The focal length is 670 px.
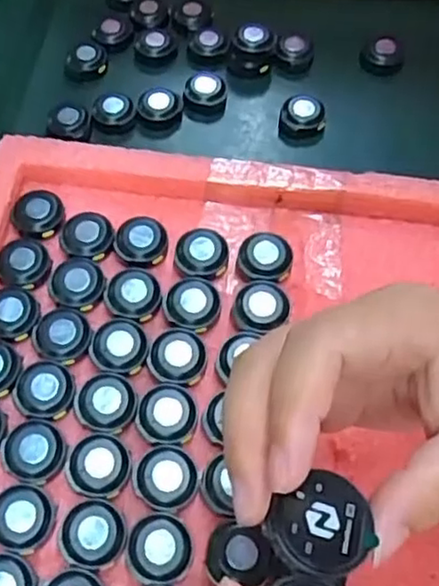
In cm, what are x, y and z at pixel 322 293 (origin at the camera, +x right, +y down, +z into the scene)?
(5.4, 0.0, 37.2)

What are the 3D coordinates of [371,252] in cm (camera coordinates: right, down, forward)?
(8.3, -2.3, 38.5)

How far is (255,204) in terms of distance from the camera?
0.395m

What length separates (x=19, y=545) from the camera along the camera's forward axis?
294 millimetres

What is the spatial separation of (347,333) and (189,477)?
14.8cm

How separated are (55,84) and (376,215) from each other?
0.236 m

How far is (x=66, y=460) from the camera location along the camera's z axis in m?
0.314

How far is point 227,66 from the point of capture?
47.1 cm

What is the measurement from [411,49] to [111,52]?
226mm

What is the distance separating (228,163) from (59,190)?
104 mm

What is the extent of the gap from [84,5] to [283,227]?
0.251m

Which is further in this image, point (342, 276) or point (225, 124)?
point (225, 124)

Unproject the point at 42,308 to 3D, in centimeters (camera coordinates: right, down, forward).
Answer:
(-9.7, 0.8, 35.7)

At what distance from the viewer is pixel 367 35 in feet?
1.688

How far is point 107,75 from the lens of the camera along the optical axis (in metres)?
0.465

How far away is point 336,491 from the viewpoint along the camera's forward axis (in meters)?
0.206

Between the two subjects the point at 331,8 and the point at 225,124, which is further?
the point at 331,8

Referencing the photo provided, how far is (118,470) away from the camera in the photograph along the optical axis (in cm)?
31.5

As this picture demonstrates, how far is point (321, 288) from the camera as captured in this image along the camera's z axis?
1.226ft

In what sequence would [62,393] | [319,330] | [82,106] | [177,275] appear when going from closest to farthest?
[319,330] → [62,393] → [177,275] → [82,106]

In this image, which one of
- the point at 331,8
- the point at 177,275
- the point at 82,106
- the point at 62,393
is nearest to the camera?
the point at 62,393

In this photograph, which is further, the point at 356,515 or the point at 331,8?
the point at 331,8

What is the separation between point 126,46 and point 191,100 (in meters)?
0.074
